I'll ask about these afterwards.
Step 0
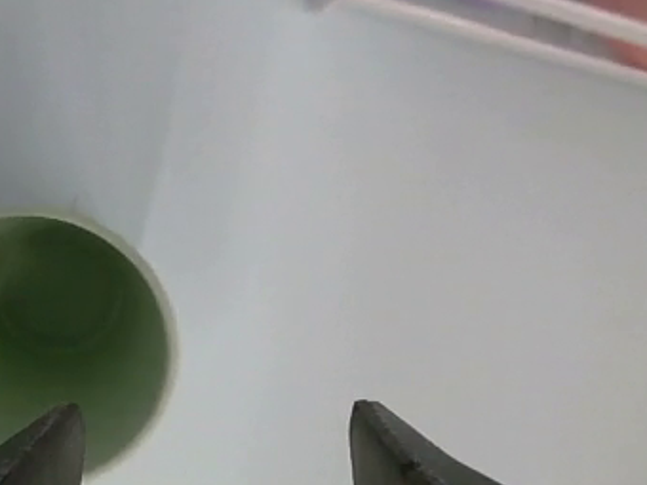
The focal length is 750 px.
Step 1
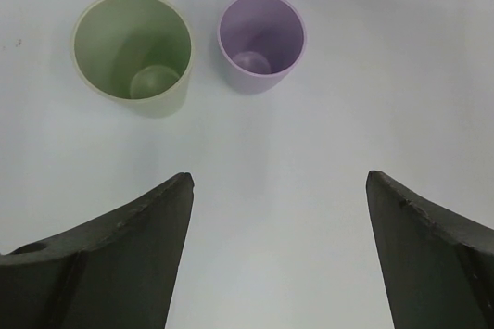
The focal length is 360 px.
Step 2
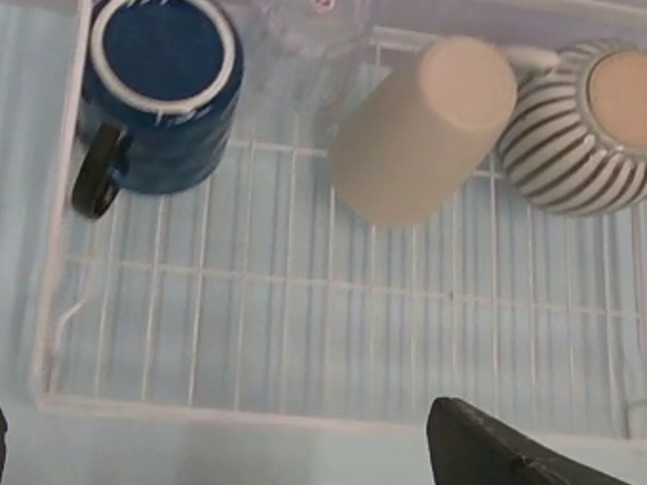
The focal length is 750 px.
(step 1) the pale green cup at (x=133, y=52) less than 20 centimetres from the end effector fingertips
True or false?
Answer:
False.
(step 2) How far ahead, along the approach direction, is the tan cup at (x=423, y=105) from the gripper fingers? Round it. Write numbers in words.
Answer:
Twenty-three centimetres.
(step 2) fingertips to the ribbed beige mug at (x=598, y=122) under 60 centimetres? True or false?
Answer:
True.
